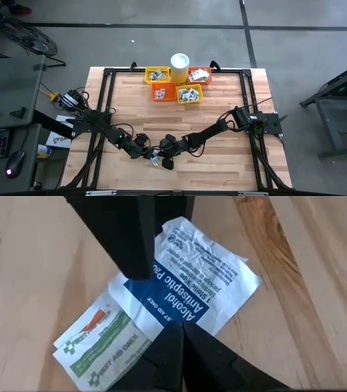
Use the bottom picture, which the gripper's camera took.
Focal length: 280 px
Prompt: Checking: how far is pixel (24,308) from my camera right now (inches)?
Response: 5.4 inches

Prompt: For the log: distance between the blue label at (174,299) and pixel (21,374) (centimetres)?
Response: 7.7 centimetres

